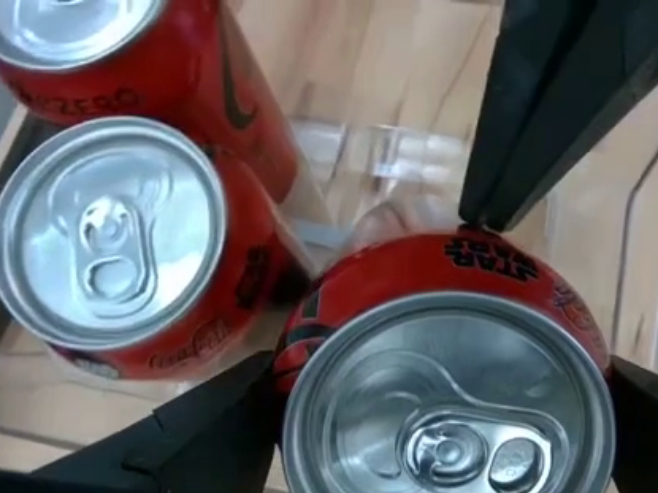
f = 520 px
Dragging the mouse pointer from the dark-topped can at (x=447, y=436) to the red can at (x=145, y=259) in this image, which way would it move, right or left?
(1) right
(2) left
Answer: 2
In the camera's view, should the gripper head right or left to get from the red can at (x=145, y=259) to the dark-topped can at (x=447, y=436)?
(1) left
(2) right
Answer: 2
